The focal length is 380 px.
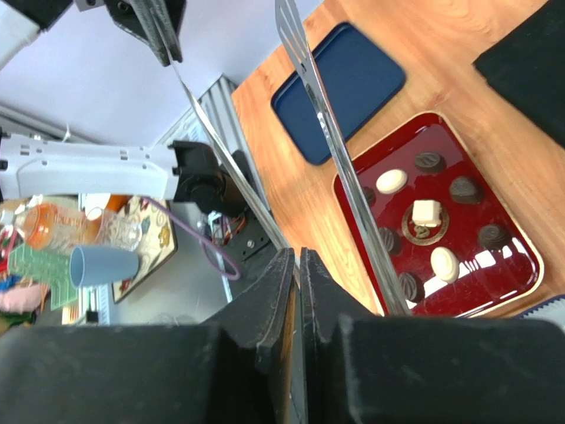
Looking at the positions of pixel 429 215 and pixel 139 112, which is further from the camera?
pixel 139 112

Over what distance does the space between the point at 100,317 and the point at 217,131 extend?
46.5cm

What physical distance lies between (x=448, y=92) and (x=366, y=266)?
0.240 metres

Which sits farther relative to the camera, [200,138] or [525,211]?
[200,138]

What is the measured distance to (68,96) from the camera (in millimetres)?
755

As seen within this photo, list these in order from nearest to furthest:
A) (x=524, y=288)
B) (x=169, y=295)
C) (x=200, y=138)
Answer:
1. (x=524, y=288)
2. (x=169, y=295)
3. (x=200, y=138)

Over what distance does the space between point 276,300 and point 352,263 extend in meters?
0.408

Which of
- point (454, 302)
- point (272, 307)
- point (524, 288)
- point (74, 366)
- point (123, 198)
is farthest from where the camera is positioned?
point (123, 198)

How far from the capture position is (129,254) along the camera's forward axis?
0.769m

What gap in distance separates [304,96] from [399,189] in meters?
0.252

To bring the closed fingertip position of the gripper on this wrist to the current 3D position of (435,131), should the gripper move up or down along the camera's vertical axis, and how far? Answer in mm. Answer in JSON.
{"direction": "up", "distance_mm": 116}

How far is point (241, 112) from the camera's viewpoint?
0.727 m

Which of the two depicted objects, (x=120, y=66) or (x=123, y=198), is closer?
(x=120, y=66)

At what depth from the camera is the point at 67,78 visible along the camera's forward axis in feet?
2.372

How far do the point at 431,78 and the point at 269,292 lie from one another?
1.569 ft

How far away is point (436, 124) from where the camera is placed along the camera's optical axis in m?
0.458

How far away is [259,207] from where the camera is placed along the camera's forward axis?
0.591 meters

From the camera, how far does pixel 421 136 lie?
468mm

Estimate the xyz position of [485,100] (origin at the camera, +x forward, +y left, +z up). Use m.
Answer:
(0.430, -0.237, 0.130)

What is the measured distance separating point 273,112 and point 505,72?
1.184 ft

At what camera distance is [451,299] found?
0.395 meters

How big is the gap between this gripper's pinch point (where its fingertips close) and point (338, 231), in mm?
370

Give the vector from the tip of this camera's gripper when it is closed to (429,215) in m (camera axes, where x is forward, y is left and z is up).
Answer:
(0.270, -0.160, 0.012)

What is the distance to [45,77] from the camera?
71.1 cm

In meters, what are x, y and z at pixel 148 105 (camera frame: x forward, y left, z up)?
(0.819, 0.286, 0.228)

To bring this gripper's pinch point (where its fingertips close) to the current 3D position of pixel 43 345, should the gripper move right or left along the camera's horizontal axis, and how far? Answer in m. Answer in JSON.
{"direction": "left", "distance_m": 0.026}

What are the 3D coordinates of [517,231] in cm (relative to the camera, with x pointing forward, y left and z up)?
(37.1, -23.6, -1.9)
